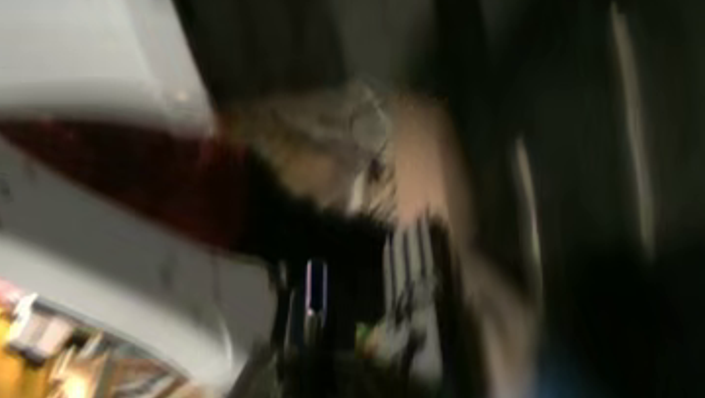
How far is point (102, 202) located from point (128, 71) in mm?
158

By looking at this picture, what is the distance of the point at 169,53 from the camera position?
0.631ft

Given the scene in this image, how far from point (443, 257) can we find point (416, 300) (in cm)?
5.8

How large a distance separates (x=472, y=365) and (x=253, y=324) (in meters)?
0.177

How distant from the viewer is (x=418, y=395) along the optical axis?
438 millimetres

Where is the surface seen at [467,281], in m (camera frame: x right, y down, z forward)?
(0.090, 0.064, 0.515)

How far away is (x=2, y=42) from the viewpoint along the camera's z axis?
201 millimetres

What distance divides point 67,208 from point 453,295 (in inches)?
12.08

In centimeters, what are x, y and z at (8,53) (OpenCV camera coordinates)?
(-11.5, -4.8, 20.3)

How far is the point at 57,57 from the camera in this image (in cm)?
20.2

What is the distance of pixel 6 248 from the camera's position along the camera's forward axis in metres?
0.304

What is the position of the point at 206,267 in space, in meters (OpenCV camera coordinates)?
(-0.083, 0.038, 0.361)

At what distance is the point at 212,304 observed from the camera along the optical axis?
13.95 inches

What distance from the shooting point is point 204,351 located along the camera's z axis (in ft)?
1.154

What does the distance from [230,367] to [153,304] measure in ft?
0.181

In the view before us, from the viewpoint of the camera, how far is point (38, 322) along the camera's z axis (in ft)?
5.057

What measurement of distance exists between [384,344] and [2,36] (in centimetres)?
38.1

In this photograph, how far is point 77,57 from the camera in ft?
0.657
